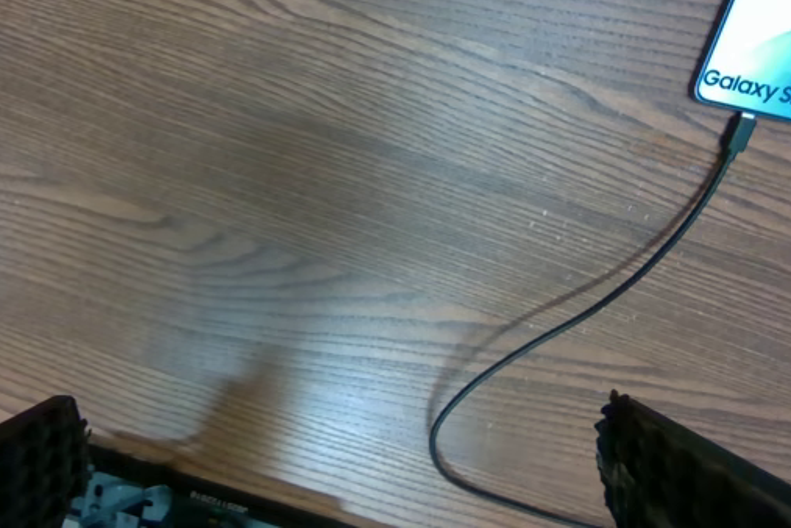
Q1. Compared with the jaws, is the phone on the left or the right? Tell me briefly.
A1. Right, I think.

